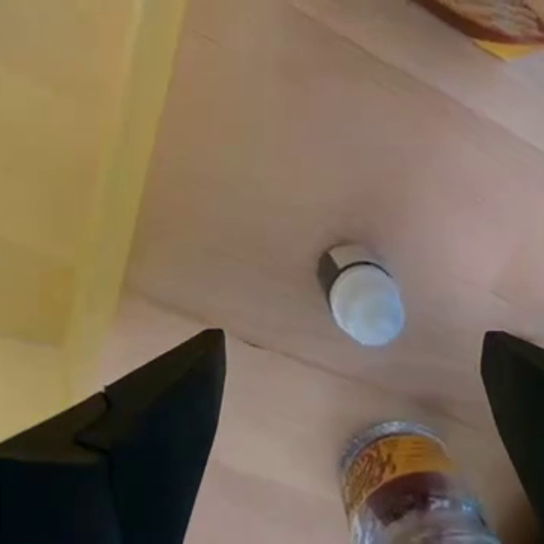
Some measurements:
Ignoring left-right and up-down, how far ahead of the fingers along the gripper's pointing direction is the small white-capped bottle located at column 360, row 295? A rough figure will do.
1 cm.
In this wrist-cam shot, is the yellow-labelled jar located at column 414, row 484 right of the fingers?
Yep.
